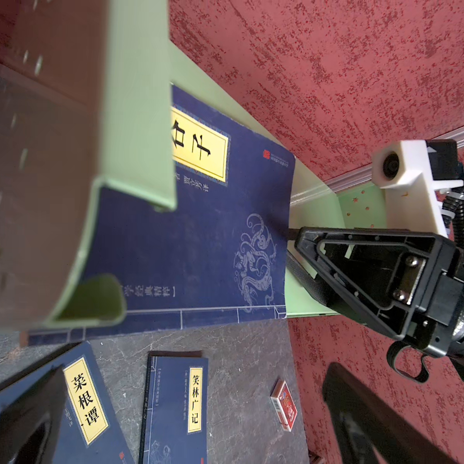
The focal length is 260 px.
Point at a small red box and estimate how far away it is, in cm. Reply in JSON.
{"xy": [282, 400], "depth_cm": 65.1}
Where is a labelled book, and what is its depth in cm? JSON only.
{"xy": [197, 261], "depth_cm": 14.9}
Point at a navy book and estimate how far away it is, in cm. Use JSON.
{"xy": [173, 424], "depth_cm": 42.4}
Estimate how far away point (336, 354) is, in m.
0.762
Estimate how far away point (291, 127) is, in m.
0.573
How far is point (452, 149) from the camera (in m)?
0.199
